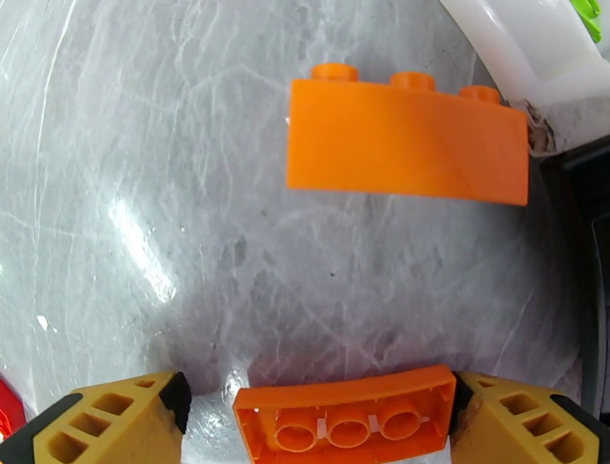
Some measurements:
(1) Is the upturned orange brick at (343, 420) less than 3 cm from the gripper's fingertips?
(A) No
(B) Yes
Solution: B
